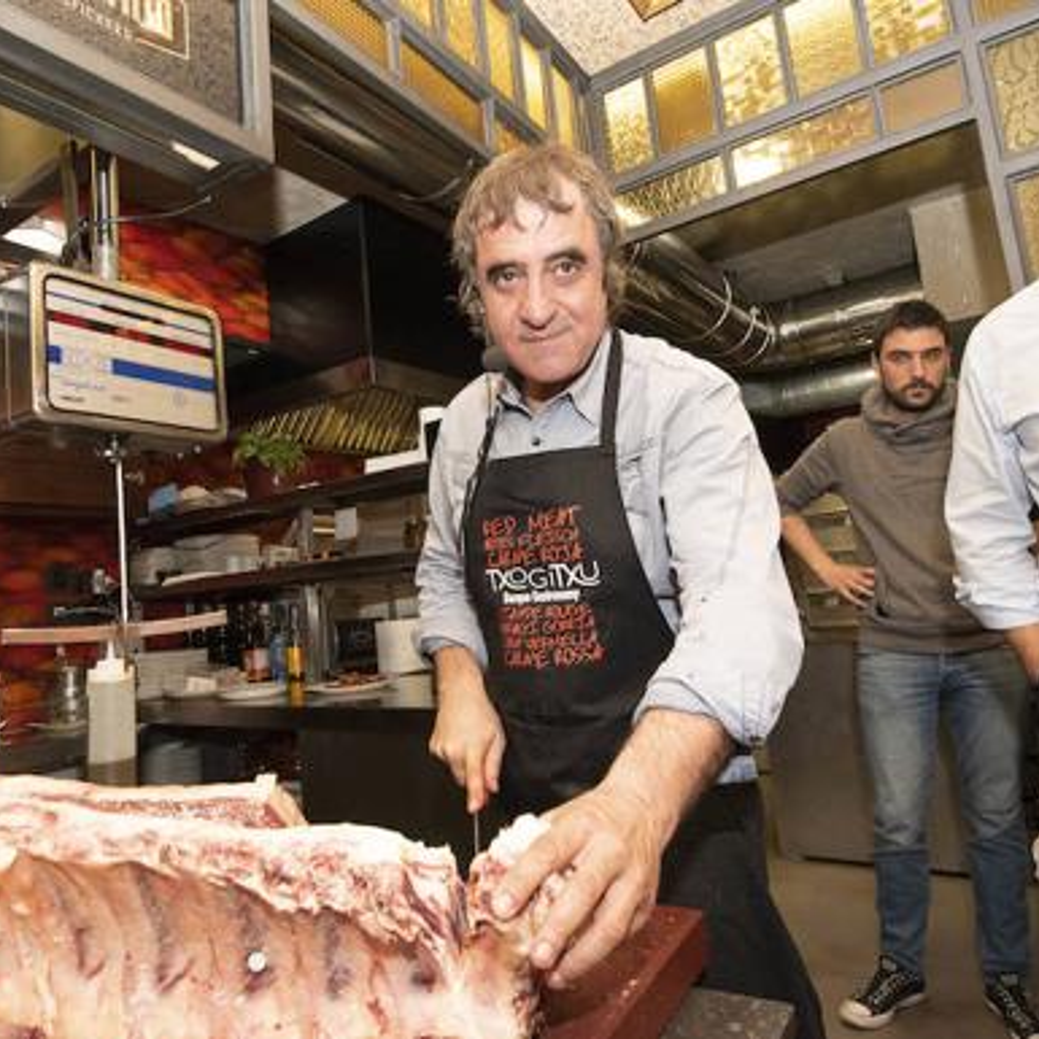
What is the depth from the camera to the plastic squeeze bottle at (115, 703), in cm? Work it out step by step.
Edge pixels: (110, 643), (112, 781)
Actual size across the view ~ 23.8 cm
Size in the image = sqrt((112 - 110)**2 + (781 - 643)**2) = 138 px
Focal length ~ 810 px
Depth = focal length * actual size / size in the image = 810 * 23.8 / 138 = 139.7 cm
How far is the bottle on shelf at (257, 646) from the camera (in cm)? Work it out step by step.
Edge pixels: (257, 604), (257, 681)
Actual size across the view ~ 34.4 cm
Size in the image = 681 - 604 = 77 px
Depth = focal length * actual size / size in the image = 810 * 34.4 / 77 = 361.9 cm
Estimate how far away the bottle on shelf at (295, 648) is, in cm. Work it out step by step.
Edge pixels: (292, 603), (296, 683)
Actual size across the view ~ 32.5 cm
Size in the image = sqrt((296 - 292)**2 + (683 - 603)**2) = 80 px
Depth = focal length * actual size / size in the image = 810 * 32.5 / 80 = 329.1 cm
